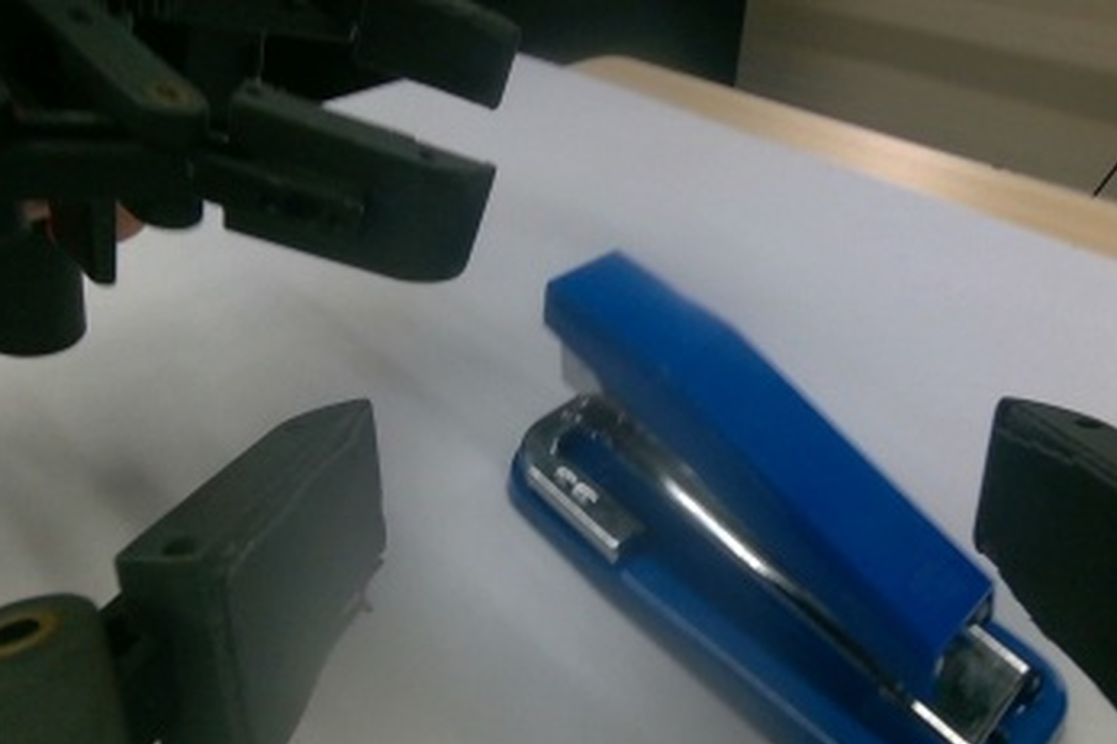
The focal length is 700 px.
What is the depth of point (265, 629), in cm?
6.6
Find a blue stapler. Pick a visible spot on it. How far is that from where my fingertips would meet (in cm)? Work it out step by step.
Where the fingertips would meet: pixel (672, 426), depth ≈ 11.2 cm
Blue stapler: pixel (709, 504), depth ≈ 15.4 cm
Forward = object depth − fingertip depth = 15.4 − 11.2 = 4.2 cm
Right of the fingertips ≈ 1.2 cm
Down from the fingertips ≈ 2.0 cm
Distance = √(forward² + right² + down²) = √(4.2² + 1.2² + 2.0²) = 4.8 cm
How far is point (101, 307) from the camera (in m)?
0.27
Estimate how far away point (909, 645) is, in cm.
12.0
